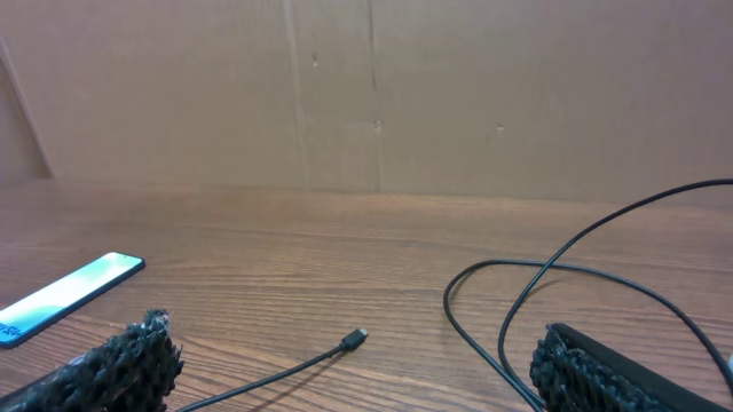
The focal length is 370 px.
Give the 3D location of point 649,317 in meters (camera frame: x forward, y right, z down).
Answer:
(0.340, 0.265, 0.105)

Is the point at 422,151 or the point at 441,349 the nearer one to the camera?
the point at 441,349

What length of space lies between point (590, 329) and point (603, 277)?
8.9cm

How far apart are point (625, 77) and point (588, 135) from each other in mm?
85

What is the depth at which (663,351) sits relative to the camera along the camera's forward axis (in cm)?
30.5

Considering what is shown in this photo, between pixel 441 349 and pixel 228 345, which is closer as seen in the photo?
pixel 441 349

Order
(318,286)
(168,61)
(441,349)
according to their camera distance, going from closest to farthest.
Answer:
(441,349) → (318,286) → (168,61)

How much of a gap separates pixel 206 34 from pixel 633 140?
68.9cm

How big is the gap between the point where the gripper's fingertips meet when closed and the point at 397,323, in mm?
280

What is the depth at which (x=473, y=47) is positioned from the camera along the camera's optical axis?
528mm

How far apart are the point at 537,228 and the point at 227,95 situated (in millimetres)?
559

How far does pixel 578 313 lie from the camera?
0.353 meters

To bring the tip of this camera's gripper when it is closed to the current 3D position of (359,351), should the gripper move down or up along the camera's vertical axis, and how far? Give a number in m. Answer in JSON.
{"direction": "down", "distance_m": 0.097}

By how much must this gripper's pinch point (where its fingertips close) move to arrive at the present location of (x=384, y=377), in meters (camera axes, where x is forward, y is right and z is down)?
(0.211, 0.018, 0.108)

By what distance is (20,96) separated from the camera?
812 millimetres

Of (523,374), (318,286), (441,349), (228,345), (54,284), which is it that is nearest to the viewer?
(523,374)

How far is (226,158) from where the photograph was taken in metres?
0.724

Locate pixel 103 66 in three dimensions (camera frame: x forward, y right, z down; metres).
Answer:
(0.722, -0.509, -0.270)

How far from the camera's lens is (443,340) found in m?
0.337

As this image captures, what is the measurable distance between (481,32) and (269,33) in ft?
1.090

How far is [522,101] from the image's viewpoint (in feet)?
1.759

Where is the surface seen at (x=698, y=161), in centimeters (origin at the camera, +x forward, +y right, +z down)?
(50.1, 45.6, -5.8)

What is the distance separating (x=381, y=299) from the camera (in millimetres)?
395

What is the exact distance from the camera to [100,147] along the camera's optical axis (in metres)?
0.806

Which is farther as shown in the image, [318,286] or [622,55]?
[622,55]

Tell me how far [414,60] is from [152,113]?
1.722 ft

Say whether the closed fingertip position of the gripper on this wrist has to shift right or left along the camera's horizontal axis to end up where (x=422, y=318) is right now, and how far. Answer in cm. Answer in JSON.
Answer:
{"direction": "right", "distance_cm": 5.8}
